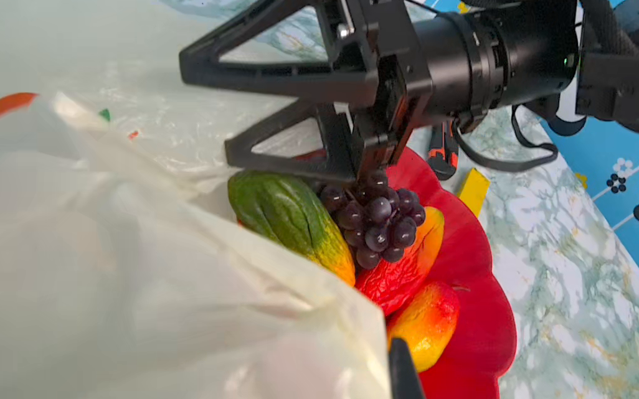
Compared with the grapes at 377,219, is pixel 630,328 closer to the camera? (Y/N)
N
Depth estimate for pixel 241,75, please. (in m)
0.169 m, roughly.
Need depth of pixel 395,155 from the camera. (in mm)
Approximately 235 mm.
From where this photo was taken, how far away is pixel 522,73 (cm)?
It's roughly 20.8 cm from the lens.
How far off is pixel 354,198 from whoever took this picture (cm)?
It's roughly 32.1 cm from the lens.
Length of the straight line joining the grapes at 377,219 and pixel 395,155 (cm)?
It's about 8.4 cm.
